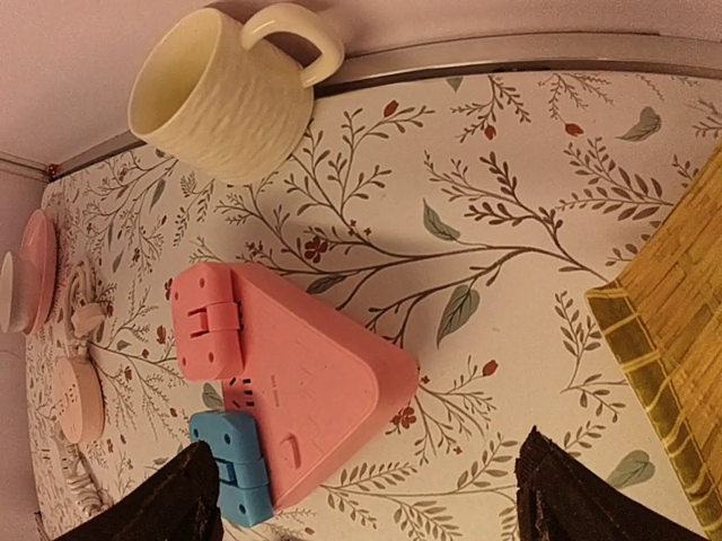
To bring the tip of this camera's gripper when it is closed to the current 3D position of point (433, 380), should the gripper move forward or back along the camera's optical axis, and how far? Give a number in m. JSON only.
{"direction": "forward", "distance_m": 0.089}

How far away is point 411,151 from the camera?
7.98 inches

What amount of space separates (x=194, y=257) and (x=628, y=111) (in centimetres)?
29.8

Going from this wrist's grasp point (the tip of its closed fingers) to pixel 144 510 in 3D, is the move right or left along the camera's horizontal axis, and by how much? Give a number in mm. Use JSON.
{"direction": "left", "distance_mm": 45}

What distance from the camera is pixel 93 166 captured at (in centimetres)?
41.0

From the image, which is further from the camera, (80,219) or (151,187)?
(80,219)

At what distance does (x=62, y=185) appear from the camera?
469 millimetres

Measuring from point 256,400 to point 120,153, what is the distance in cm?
35.3

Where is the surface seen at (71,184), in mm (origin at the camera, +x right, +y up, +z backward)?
(-428, 124, -445)

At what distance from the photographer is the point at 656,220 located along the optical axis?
0.141 meters

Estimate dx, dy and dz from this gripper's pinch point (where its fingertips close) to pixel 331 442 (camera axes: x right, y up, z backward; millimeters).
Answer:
(-15, -22, -61)

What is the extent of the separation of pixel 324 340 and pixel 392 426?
0.069m

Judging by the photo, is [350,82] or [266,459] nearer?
[266,459]

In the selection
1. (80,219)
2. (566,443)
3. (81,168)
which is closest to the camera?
(566,443)

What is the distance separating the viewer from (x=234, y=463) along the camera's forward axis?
0.172 metres

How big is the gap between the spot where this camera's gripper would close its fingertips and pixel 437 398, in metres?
0.095

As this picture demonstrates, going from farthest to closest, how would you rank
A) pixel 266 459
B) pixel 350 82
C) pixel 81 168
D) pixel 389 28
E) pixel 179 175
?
pixel 81 168 > pixel 179 175 > pixel 350 82 > pixel 389 28 > pixel 266 459

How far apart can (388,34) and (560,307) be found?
19.0 centimetres

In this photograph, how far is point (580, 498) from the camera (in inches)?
2.38

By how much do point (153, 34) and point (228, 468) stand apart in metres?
0.293

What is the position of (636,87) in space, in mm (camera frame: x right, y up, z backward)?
(140, 93, -148)

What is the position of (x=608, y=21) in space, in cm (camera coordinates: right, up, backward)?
(14.3, 14.4, -16.1)

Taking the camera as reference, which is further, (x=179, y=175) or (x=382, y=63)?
(x=179, y=175)

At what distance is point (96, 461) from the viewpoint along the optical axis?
34.1 centimetres

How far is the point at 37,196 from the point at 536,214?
0.821 metres

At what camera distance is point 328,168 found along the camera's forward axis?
0.227 metres

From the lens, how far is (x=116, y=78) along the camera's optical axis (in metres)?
0.278
